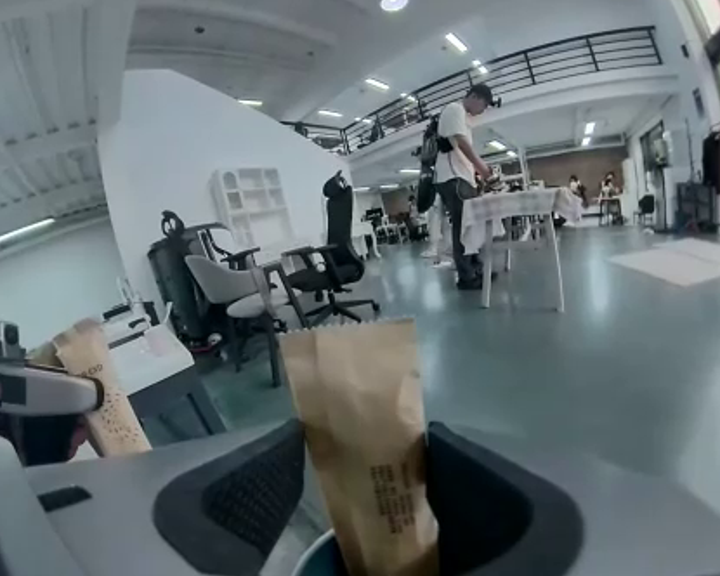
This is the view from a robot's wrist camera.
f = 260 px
(1) Need depth of pixel [203, 259] from the camera. (in m)
Solution: 1.12 metres.
(2) Need depth of pixel [184, 297] from the camera. (in m)
Solution: 1.97 metres.
(3) Need depth of pixel [195, 148] from the camera. (in m)
Solution: 2.87 metres.
(4) Need depth of pixel [330, 167] from the camera. (in m)
Solution: 5.01 metres.
(5) Need depth of pixel [297, 99] from the camera. (in m)
Solution: 6.87 metres.
(6) Need depth of pixel [179, 354] from the camera. (in m)
Solution: 0.69 metres.
